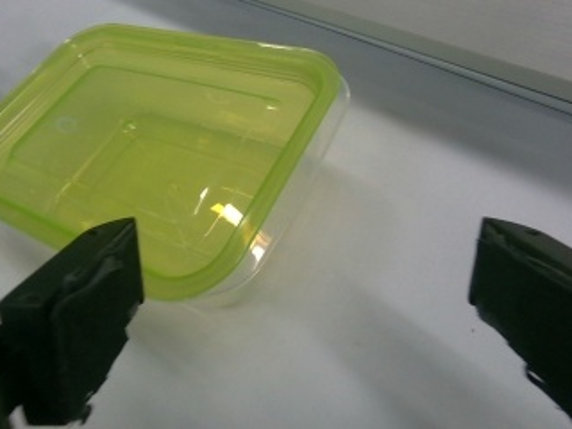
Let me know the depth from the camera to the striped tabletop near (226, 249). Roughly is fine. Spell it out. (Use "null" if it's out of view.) null
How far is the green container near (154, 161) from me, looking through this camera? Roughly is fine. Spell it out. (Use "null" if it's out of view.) twenty centimetres
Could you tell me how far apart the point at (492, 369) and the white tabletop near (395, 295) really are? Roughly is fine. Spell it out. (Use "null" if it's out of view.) four centimetres
